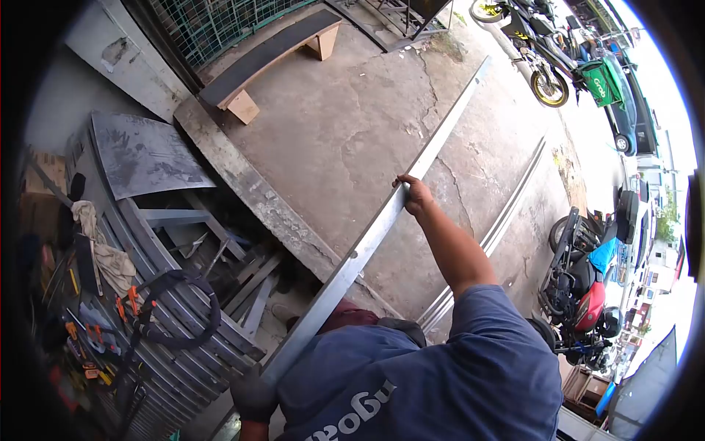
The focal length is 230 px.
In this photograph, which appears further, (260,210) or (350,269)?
(260,210)

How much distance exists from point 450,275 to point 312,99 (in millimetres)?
1134

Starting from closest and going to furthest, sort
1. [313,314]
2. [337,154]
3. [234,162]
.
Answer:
[313,314] → [234,162] → [337,154]

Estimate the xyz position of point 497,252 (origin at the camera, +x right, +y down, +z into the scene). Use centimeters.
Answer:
(112.2, 21.9, 156.2)

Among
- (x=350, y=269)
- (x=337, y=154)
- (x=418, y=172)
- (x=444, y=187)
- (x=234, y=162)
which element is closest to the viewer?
(x=350, y=269)

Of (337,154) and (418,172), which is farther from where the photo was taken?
(337,154)

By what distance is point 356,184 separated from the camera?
3.973ft

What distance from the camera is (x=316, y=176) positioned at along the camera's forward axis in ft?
3.804

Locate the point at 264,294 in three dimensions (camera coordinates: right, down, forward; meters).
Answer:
(-0.443, 0.324, 0.974)

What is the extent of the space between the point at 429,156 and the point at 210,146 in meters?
1.002

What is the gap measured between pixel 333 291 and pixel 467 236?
0.330 metres

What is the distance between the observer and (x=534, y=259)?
1755 mm

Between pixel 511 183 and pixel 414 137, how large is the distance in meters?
1.061

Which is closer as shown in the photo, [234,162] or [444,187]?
[234,162]

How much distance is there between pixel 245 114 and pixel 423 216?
0.953m

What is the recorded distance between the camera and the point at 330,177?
1.185m

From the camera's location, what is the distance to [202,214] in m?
1.069

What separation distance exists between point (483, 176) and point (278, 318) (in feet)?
5.932

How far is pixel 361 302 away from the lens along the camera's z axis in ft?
3.674

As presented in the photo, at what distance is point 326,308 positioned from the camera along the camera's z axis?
501 mm

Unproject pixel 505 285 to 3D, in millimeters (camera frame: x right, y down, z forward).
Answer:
(1270, 520, 1603)

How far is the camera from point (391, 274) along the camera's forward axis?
50.52 inches

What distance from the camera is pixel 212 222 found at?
42.77 inches
